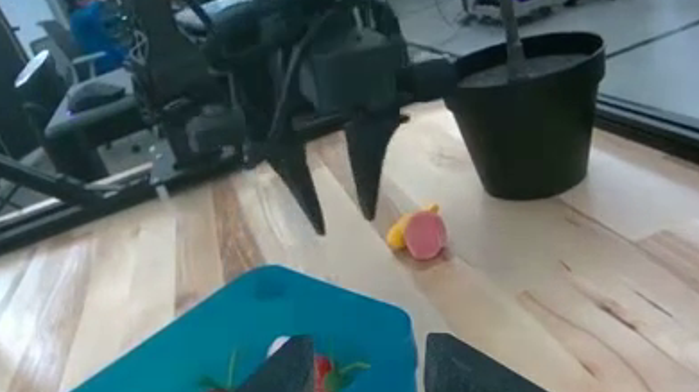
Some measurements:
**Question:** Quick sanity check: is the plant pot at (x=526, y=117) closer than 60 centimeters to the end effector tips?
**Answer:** yes

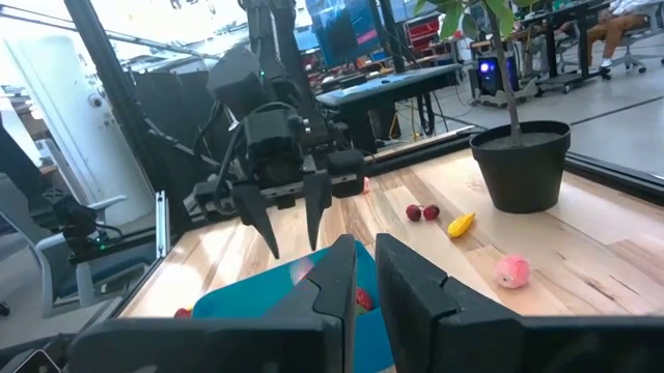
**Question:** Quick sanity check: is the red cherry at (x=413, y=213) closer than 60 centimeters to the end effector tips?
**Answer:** yes

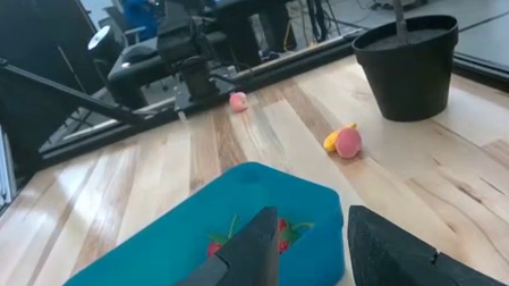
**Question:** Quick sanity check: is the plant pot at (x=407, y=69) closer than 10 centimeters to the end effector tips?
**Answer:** no

